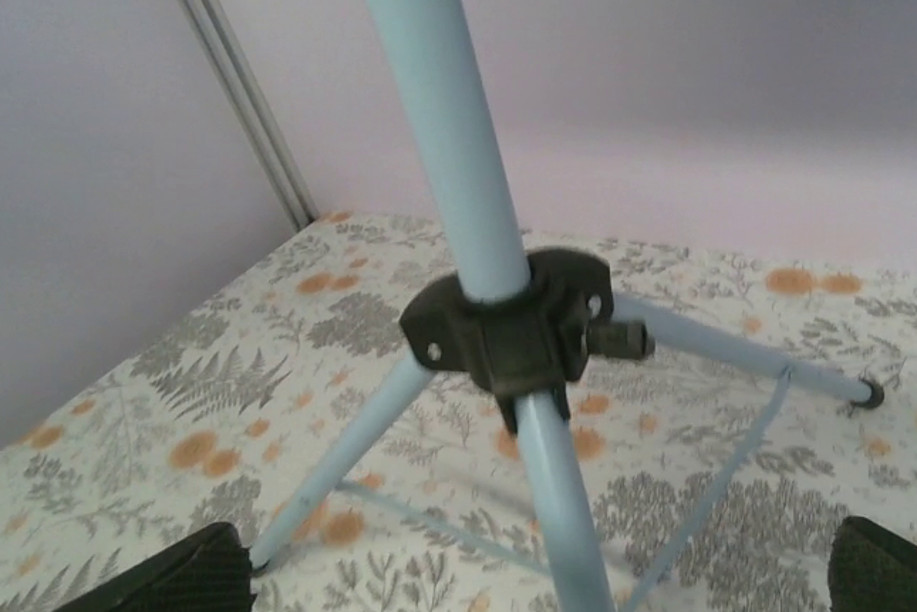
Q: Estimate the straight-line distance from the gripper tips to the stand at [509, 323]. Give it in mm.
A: My estimate: 71 mm.
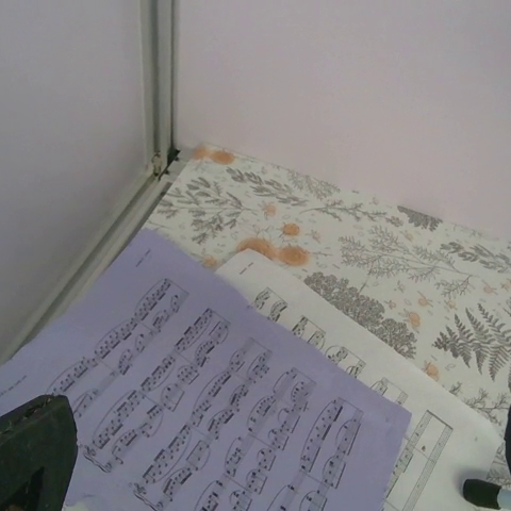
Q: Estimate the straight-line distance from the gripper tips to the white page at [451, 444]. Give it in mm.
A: My estimate: 353 mm.
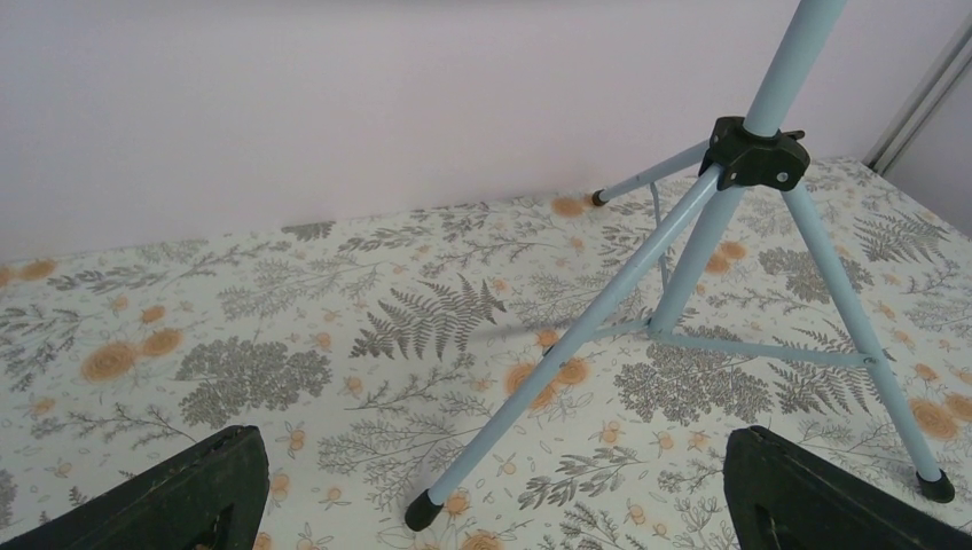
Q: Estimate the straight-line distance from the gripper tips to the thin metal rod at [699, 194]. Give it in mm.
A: My estimate: 248 mm.
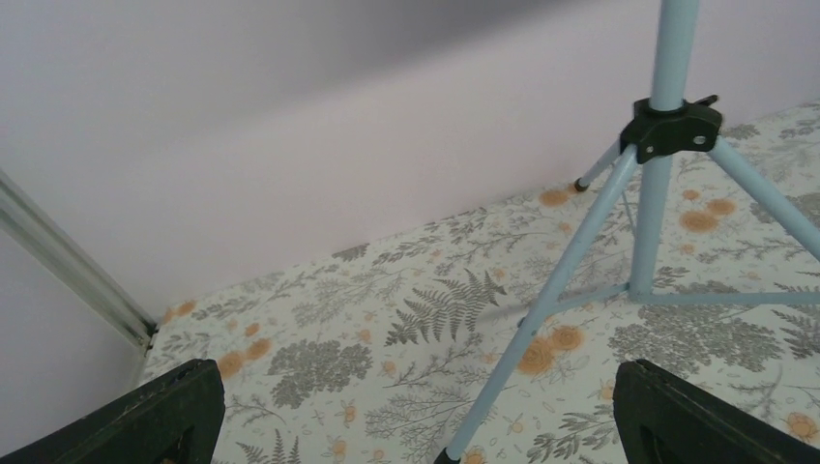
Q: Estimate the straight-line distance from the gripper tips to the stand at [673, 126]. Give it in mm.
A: My estimate: 265 mm.
